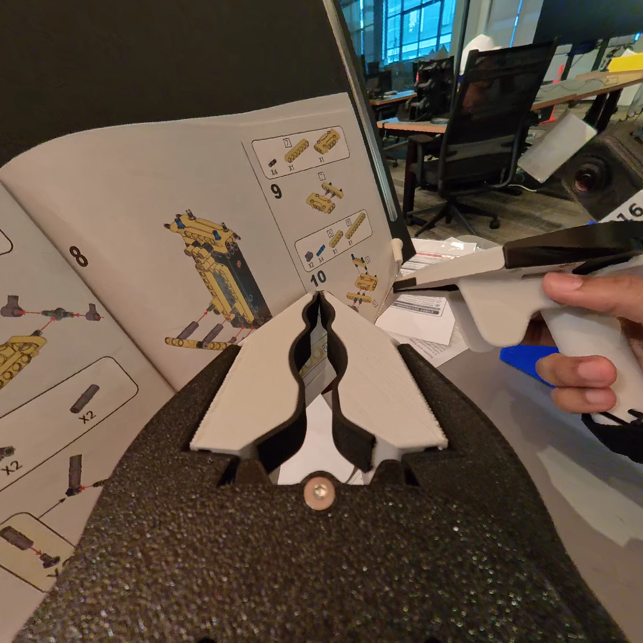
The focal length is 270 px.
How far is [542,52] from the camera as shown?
126.8 cm

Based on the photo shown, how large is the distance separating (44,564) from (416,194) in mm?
3181

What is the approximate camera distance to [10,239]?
79 mm

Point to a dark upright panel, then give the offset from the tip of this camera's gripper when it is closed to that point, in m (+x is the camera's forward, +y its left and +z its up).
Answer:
[156, 52], offset (-0.051, 0.062, 0.087)

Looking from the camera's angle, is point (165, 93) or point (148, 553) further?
point (165, 93)

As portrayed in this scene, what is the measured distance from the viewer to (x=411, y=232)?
7.045 ft

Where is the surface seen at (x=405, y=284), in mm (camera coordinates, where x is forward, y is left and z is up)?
(185, -58, 25)

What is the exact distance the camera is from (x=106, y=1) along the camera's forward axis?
0.299ft

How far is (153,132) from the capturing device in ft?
0.34

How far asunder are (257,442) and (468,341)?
17.7 centimetres

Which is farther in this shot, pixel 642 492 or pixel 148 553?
pixel 642 492

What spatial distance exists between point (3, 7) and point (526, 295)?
0.24 meters

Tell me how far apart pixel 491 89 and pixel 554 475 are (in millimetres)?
1847

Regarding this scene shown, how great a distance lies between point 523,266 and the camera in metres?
0.15

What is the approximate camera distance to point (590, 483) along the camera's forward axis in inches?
8.44

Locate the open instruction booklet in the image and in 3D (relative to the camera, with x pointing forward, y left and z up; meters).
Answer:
(195, 195), at (0.116, 0.054, 0.054)

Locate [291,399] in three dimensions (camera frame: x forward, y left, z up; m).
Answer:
(0.076, 0.009, -0.022)

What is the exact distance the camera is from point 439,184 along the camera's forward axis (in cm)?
167.4

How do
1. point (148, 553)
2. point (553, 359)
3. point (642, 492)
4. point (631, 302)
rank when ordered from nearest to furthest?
point (148, 553)
point (631, 302)
point (553, 359)
point (642, 492)
